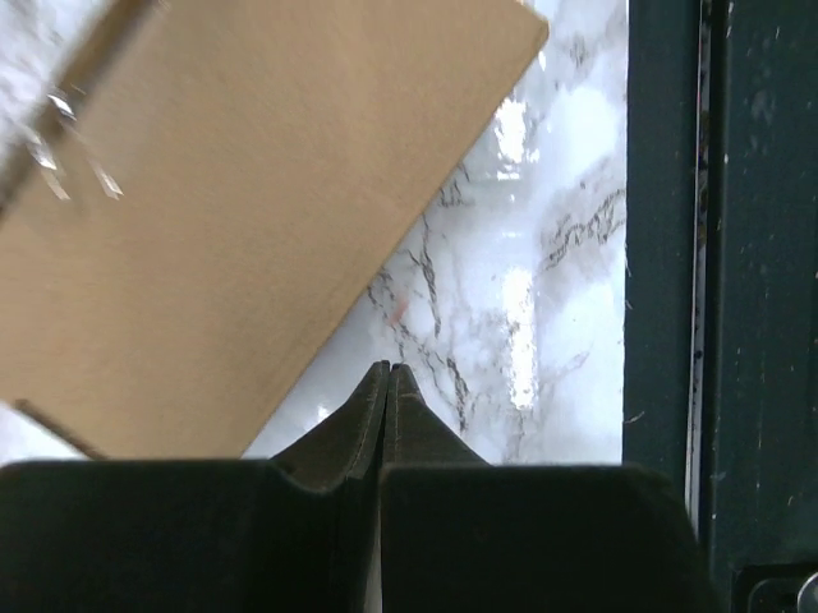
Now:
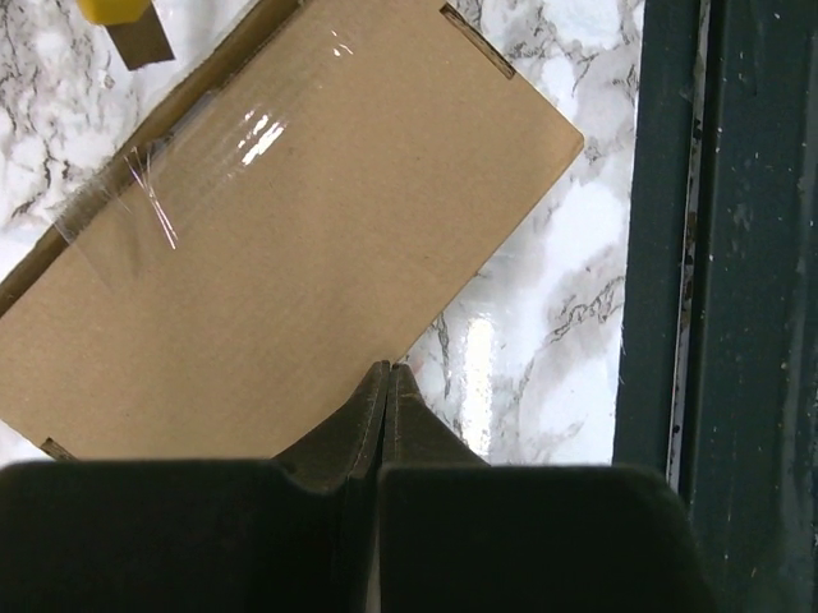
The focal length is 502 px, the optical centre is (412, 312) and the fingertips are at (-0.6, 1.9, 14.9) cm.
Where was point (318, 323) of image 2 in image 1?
[273, 262]
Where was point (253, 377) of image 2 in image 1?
[213, 323]
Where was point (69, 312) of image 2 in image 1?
[21, 272]
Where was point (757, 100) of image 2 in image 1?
out of view
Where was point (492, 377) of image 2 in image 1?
[485, 311]
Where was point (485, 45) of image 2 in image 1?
out of view
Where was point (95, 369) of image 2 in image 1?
[55, 327]
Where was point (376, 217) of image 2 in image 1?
[321, 142]
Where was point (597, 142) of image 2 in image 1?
[583, 39]
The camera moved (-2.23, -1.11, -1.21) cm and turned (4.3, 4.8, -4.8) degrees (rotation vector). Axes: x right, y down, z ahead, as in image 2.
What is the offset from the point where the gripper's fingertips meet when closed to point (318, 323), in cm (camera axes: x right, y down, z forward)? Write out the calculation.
In image 1: (273, 262)
Lens distortion: small
Corrected for the turn = (273, 262) rotated by (-4.3, -4.8, 4.8) degrees = (231, 286)
Shift in x = 231 - 318 = -87 px
Pixels from centre = 231 - 412 = -181 px
Depth = (focal length * move right - pixels from centre * move ahead) / shift = (502 * (-2.23) - (-181) * (-1.21)) / (-87) = (-1119.46 - 219.01) / (-87) = -1338.47 / (-87) = 15.4 cm
Right of the camera = (x - centre x) * depth / focal length = (318 - 412) * 15.4 / 502 = -2.9 cm
Down from the camera = (y - centre y) * depth / focal length = (323 - 312) * 15.4 / 502 = 0.3 cm
Offset = (right, down, depth) - fingertips = (-2.9, 0.3, 15.4) - (-0.6, 1.9, 14.9) = (-2.3, -1.6, 0.5) cm
Between the fingers? maybe
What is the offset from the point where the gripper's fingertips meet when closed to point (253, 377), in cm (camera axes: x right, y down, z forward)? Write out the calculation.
In image 1: (213, 323)
Lens distortion: small
Corrected for the turn = (213, 323) rotated by (-4.3, -4.8, 4.8) degrees = (160, 343)
Shift in x = 160 - 253 = -93 px
Pixels from centre = 160 - 412 = -252 px
Depth = (focal length * move right - pixels from centre * move ahead) / shift = (502 * (-2.23) - (-252) * (-1.21)) / (-93) = (-1119.46 - 304.92) / (-93) = -1424.38 / (-93) = 15.3 cm
Right of the camera = (x - centre x) * depth / focal length = (253 - 412) * 15.3 / 502 = -4.8 cm
Down from the camera = (y - centre y) * depth / focal length = (377 - 312) * 15.3 / 502 = 2.0 cm
Offset = (right, down, depth) - fingertips = (-4.8, 2.0, 15.3) - (-0.6, 1.9, 14.9) = (-4.2, 0.1, 0.4) cm
Between the fingers? maybe
